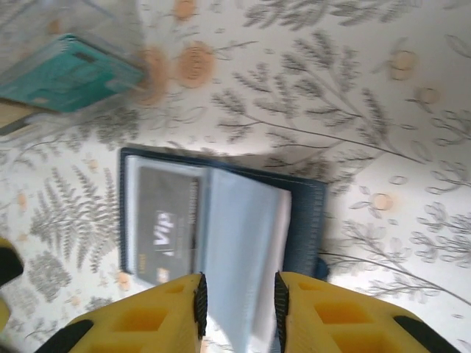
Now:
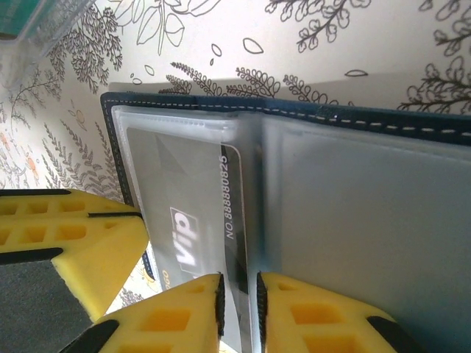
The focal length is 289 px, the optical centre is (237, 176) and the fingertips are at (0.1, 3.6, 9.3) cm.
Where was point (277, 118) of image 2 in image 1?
[218, 168]
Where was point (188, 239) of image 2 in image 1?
[166, 228]
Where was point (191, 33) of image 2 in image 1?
[181, 129]
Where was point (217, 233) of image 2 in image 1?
[187, 224]
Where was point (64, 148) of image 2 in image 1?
[68, 185]
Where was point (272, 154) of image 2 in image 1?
[215, 187]
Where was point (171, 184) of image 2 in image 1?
[161, 197]
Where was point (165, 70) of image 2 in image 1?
[162, 143]
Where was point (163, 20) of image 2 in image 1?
[166, 121]
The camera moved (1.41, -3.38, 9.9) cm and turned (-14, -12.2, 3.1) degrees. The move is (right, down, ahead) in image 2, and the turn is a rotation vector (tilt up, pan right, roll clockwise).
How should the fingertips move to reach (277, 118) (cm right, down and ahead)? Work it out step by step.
In image 1: (218, 168)
Lens distortion: small, but the parallax is too slight for a reliable depth
Depth by eye ~ 7.6 cm
Right of the camera = (x - centre x) * depth / focal length = (277 - 237) * 7.6 / 289 = 1.1 cm
Down from the camera = (y - centre y) * depth / focal length = (118 - 176) * 7.6 / 289 = -1.5 cm
From the fingertips = (right, down, depth) - fingertips = (1.1, -1.5, 7.6) - (0.1, 3.6, 9.3) = (1.0, -5.1, -1.7) cm
Is that point where the fingertips would close? no
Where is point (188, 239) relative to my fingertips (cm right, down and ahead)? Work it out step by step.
In image 1: (166, 228)
Lens distortion: small
Corrected for the turn = (166, 228) rotated by (14, 12.2, -3.1) degrees = (231, 158)
Parallax in y = 158 - 239 = -81 px
Pixels from centre = 158 - 176 = -18 px
Depth = (focal length * move down - pixels from centre * move ahead) / parallax = (289 * (-3.38) - (-18) * 9.9) / (-81) = (-976.82 - (-178.2)) / (-81) = -798.62 / (-81) = 9.9 cm
Right of the camera = (x - centre x) * depth / focal length = (188 - 237) * 9.9 / 289 = -1.7 cm
Down from the camera = (y - centre y) * depth / focal length = (239 - 176) * 9.9 / 289 = 2.2 cm
From the fingertips = (right, down, depth) - fingertips = (-1.7, 2.2, 9.9) - (0.1, 3.6, 9.3) = (-1.8, -1.4, 0.6) cm
Is that point where the fingertips would close? maybe
